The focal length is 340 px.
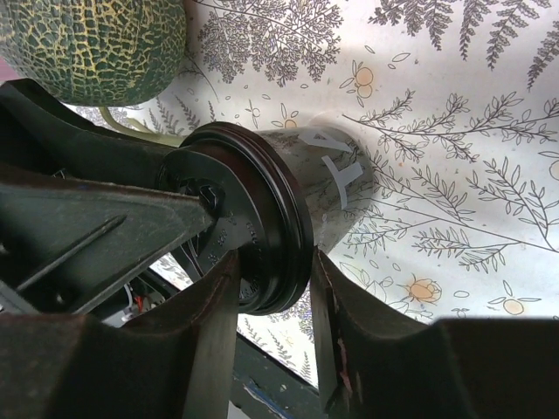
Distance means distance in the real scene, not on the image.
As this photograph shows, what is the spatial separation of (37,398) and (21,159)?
0.604 feet

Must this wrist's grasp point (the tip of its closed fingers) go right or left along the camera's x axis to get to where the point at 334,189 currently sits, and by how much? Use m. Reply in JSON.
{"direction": "right", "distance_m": 0.028}

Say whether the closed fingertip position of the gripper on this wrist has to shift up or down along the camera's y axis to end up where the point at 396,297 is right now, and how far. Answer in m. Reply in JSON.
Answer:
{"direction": "down", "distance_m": 0.037}

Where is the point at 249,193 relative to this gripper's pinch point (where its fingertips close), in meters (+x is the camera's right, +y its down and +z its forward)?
(-0.010, -0.027, -0.018)

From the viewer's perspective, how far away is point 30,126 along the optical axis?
0.593 feet

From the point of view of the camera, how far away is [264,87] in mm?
237

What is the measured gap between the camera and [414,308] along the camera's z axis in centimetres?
22.3

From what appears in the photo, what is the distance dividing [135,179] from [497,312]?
0.22m

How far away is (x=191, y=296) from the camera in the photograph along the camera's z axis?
9.2 centimetres

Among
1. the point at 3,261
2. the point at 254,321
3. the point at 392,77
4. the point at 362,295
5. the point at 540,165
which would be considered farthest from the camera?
the point at 254,321

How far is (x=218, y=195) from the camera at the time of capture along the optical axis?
0.14 m

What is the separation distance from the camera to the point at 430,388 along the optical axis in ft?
0.13

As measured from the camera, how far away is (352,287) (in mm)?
99

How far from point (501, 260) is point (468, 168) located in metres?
0.05

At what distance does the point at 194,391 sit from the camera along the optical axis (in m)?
0.07

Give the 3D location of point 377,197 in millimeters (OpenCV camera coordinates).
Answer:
(61, -10, 212)

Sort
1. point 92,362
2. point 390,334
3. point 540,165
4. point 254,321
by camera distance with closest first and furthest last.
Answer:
point 92,362
point 390,334
point 540,165
point 254,321

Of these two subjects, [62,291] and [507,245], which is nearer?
[62,291]

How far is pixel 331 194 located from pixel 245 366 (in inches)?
11.50

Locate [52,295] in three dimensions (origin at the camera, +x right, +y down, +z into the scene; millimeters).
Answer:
(-97, 35, 145)

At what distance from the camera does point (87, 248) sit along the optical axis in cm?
14.3

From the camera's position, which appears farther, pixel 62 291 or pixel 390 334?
pixel 62 291

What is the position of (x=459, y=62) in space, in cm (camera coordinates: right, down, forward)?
(8.5, -7.2, 16.1)

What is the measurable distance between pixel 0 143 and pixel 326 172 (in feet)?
0.52

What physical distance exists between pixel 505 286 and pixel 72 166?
0.25 m

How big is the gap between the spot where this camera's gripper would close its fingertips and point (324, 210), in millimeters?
33

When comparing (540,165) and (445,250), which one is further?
(445,250)
